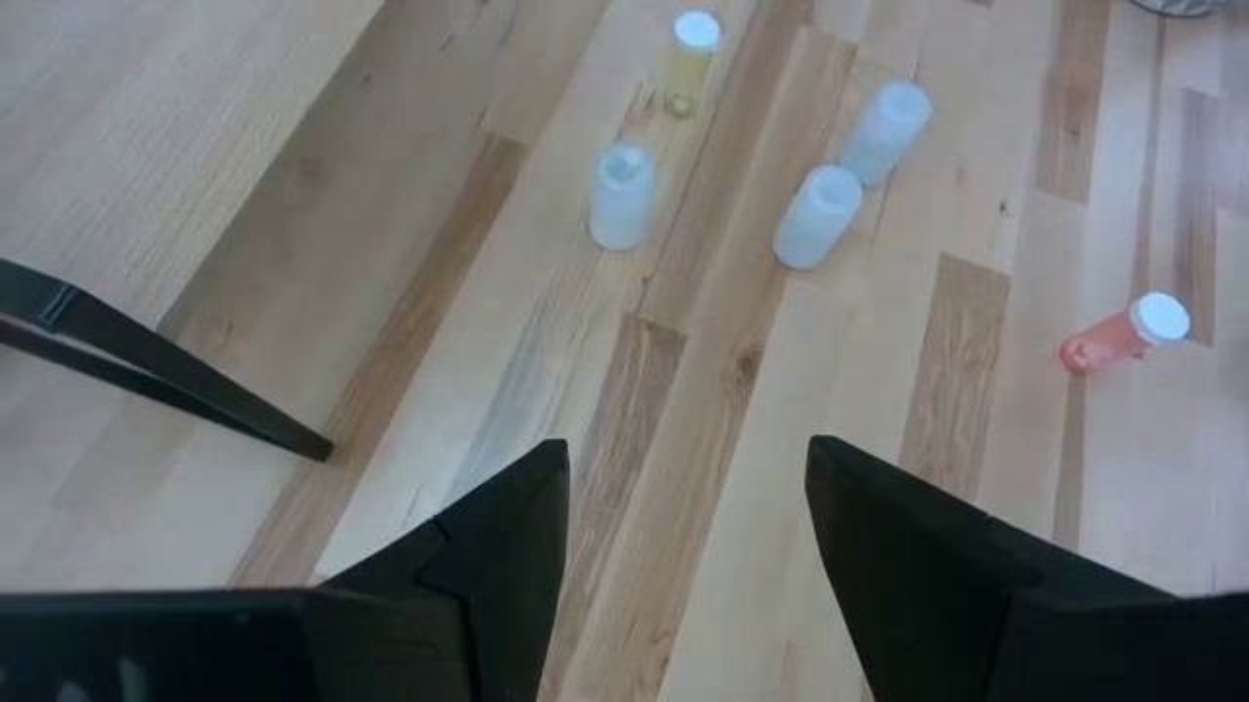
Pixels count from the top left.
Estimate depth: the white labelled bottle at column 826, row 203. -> 33.1 centimeters
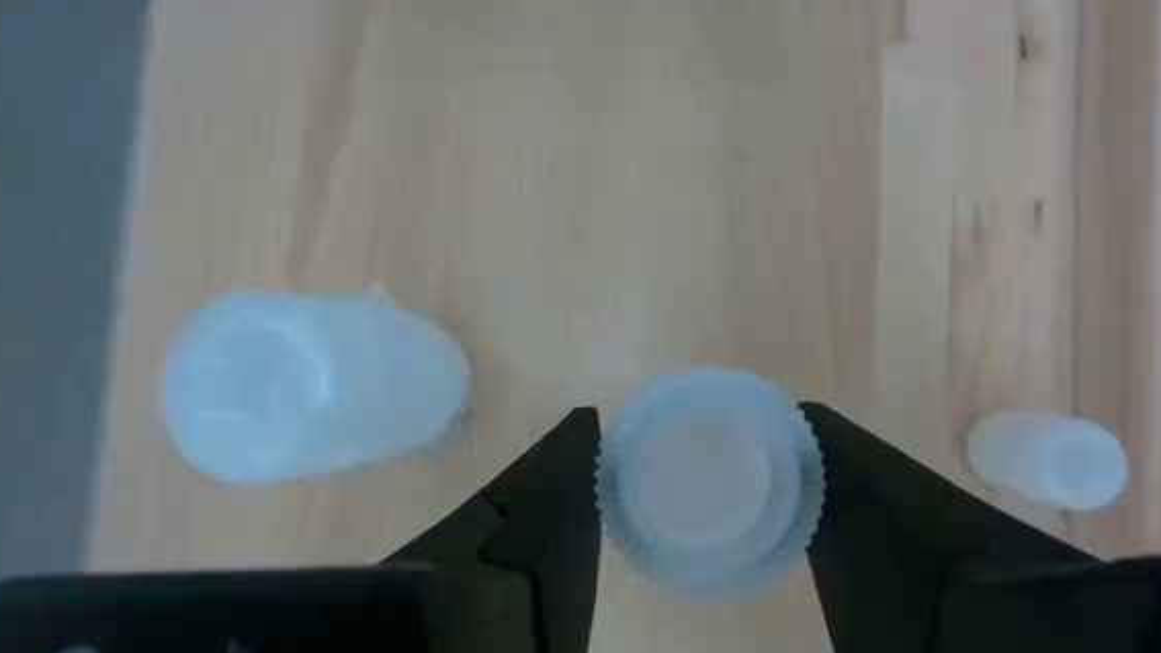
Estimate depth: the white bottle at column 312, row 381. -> 10.6 centimeters
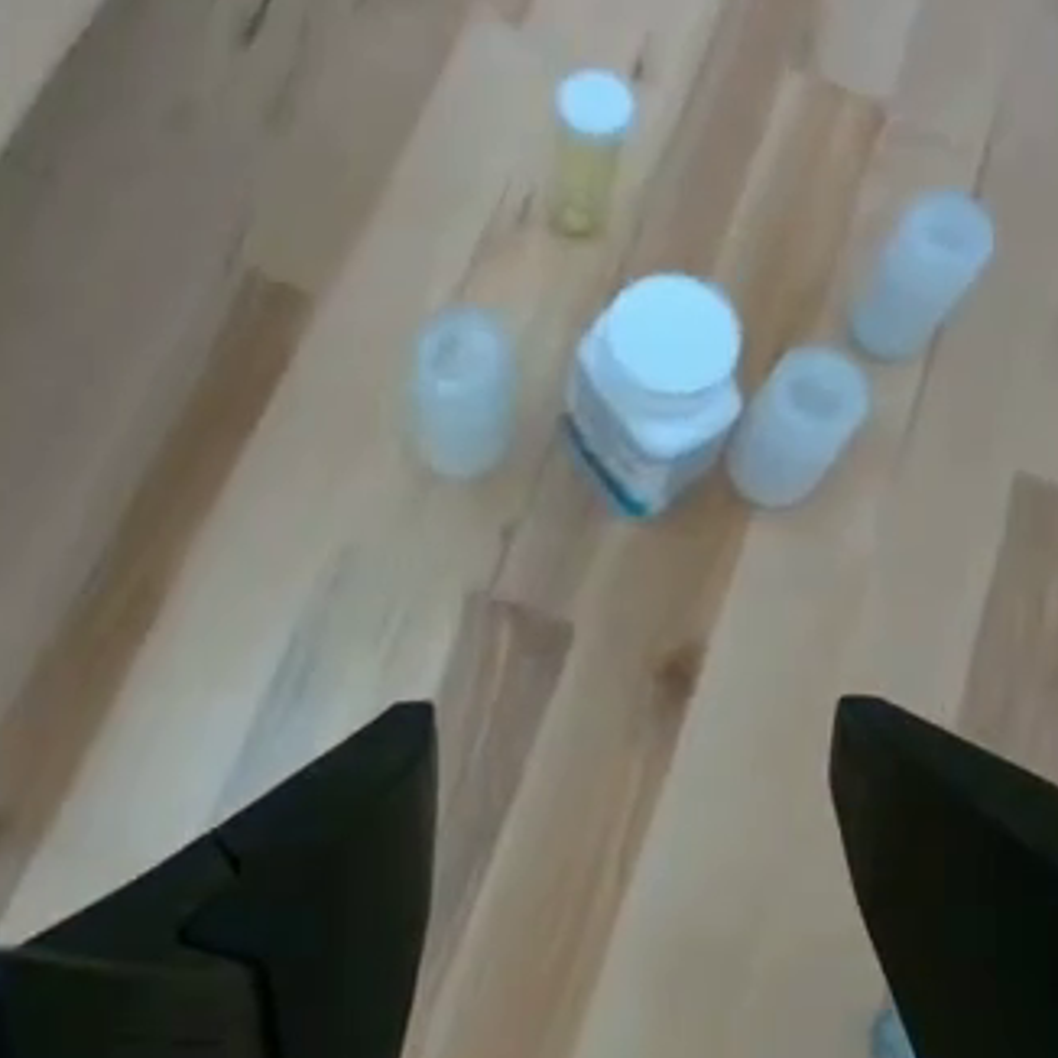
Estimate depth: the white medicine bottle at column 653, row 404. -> 30.4 centimeters
